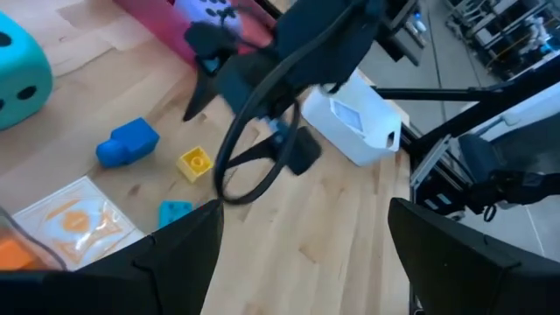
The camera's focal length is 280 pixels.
In the camera view, does sliding the light blue block @ x=26, y=74 away from the small yellow block @ x=195, y=163 mean moving it right or left? left
To pan the camera from the light blue block @ x=26, y=74 toward the small yellow block @ x=195, y=163, which way should it turn, right or left? right
In a top-to-bottom list of what's in the photo, would the light blue block @ x=26, y=74 be placed ahead of the small yellow block @ x=195, y=163? yes
